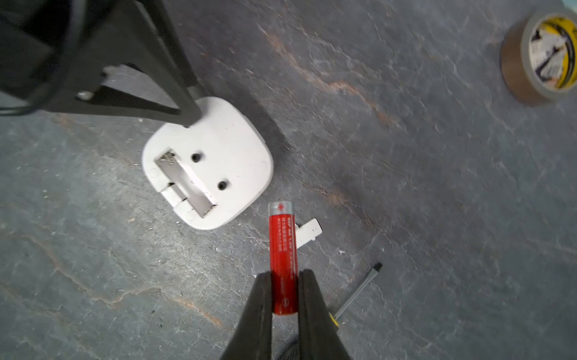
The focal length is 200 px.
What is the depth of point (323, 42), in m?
0.21
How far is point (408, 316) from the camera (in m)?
0.23
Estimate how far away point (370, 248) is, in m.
0.22
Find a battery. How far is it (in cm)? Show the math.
Pixel: (282, 246)
Opposite edges: (270, 258), (297, 257)
Size in pixels = √((297 − 270)² + (258 − 257)²) = 27 px
Physical size ≈ 1.2 cm
Depth = focal length × physical size / size in pixels = 200 × 1.2 / 27 = 8.9 cm
